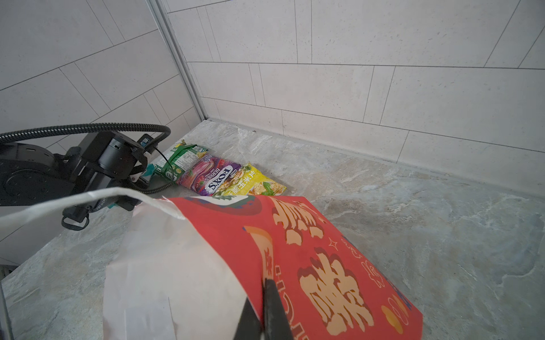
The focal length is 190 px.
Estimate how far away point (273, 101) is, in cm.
60.4
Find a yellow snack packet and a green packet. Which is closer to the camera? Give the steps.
Yellow snack packet: at (248, 182), depth ≈ 47.6 cm
Green packet: at (184, 155), depth ≈ 62.1 cm
Compare the depths: 47.6 < 62.1
Answer: yellow snack packet
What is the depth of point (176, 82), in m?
0.74
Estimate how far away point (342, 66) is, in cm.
42.8
